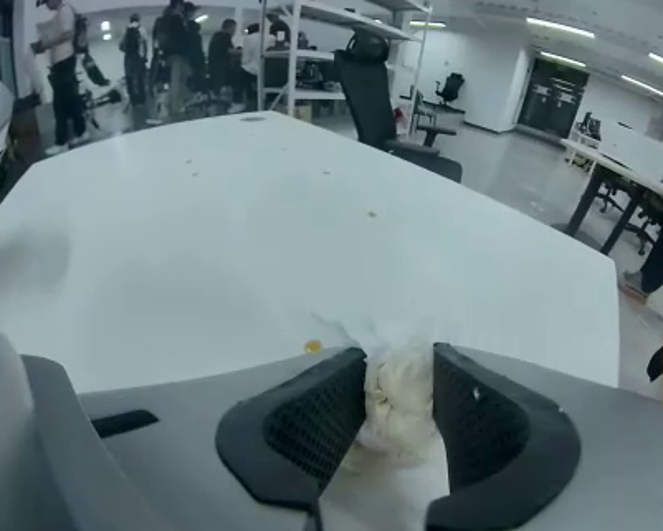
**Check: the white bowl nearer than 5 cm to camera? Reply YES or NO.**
white bowl not visible

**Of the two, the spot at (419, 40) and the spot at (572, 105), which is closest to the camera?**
the spot at (419, 40)

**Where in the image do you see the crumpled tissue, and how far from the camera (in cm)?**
(399, 416), 10 cm

